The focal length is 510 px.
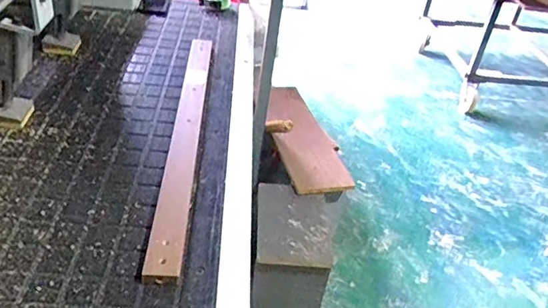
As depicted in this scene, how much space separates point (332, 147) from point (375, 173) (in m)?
0.56

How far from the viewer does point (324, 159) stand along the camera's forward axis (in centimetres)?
194.5

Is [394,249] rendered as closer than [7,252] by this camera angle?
No

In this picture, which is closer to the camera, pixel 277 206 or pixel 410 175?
pixel 277 206

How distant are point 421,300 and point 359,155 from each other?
0.95 metres

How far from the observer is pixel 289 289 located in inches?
62.17

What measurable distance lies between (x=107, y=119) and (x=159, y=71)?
26.8 cm

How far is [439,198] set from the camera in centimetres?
231.8

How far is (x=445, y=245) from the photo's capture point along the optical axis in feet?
6.83

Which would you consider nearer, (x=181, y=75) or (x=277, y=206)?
(x=181, y=75)

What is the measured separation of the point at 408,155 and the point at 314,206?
3.651 feet

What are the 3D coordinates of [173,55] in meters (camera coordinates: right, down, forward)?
(-0.270, -0.266, 1.365)

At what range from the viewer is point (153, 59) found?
52.30 inches

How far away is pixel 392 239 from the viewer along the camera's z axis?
2.08 meters

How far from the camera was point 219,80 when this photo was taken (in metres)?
1.24

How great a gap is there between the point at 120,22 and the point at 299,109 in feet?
3.37

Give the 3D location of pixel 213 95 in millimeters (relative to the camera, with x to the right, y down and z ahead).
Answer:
(-140, -135, 1175)

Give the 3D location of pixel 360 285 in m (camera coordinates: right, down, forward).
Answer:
(0.316, 0.481, 1.855)

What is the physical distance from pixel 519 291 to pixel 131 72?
5.226ft

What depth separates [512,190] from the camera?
2438 mm

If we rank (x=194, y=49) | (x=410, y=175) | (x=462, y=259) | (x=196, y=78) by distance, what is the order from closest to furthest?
(x=196, y=78) → (x=194, y=49) → (x=462, y=259) → (x=410, y=175)

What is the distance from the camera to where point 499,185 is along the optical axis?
2.46 m

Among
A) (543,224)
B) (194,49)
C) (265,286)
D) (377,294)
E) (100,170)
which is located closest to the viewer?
(100,170)
